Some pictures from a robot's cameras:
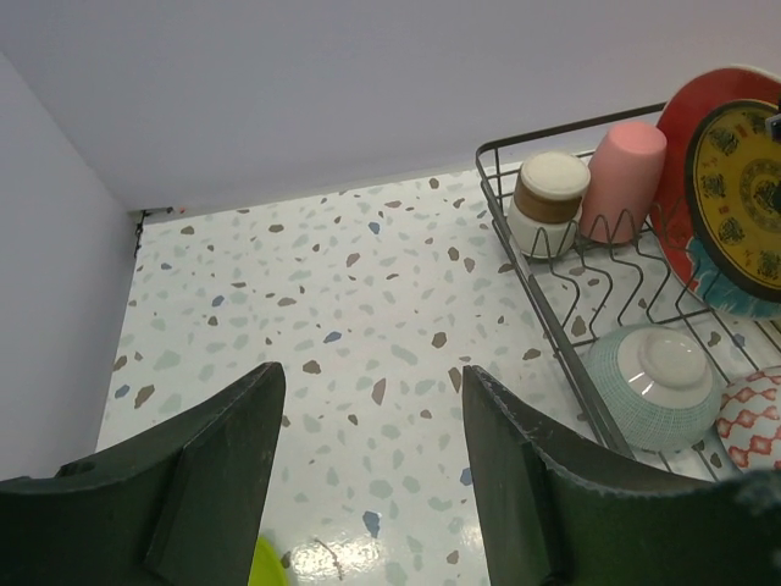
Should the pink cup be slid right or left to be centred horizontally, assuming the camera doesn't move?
left
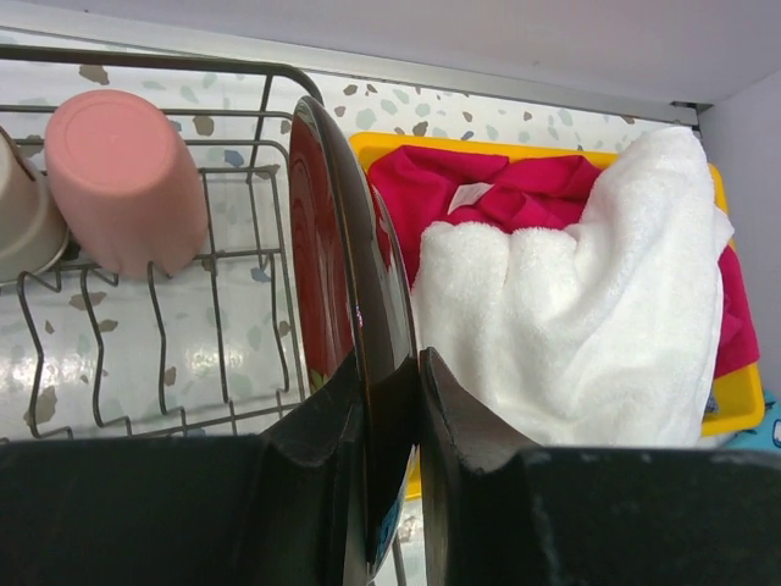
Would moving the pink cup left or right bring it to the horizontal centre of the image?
right
